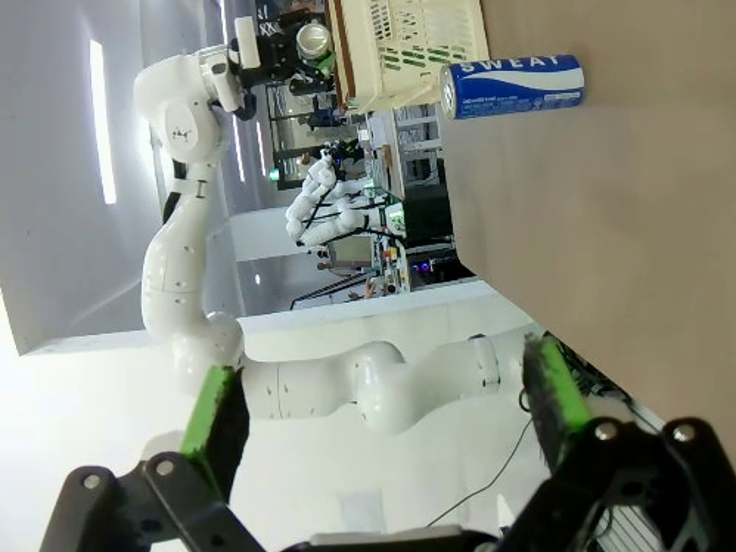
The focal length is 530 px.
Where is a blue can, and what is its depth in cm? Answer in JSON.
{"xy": [515, 87], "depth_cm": 45.9}
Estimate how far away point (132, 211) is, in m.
3.366
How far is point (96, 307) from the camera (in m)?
2.643
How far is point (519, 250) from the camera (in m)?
0.734
